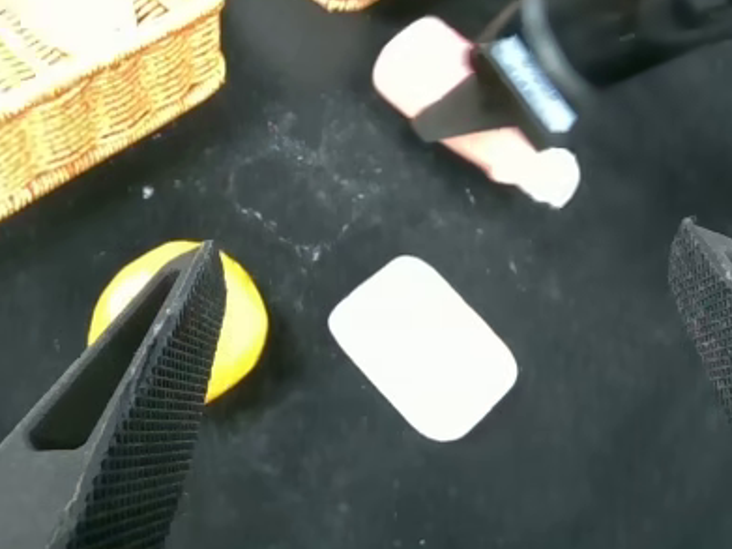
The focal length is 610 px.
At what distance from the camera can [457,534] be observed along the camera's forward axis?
27.6 cm

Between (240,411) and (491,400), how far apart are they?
121 mm

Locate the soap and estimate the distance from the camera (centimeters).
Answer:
(424,345), 29.6 centimeters

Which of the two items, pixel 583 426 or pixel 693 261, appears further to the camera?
pixel 583 426

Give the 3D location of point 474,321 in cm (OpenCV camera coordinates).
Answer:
(5.7, 2.4, 31.2)

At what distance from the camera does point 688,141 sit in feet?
1.34

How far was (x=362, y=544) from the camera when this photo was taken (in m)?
0.27

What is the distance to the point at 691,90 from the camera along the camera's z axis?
1.419 feet

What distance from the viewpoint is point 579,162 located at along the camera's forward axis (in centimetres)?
38.3

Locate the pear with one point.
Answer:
(233,321)

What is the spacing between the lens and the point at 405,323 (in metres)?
0.30

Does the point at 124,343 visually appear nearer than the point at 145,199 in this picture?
Yes

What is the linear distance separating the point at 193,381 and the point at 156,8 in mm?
311

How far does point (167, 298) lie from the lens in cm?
10.1

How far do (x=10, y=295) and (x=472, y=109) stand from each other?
223 millimetres

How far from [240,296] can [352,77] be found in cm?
18.0

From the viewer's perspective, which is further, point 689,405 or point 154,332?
point 689,405

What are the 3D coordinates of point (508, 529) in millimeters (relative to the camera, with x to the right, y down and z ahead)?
(67, 120, 281)

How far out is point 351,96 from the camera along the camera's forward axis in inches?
14.53
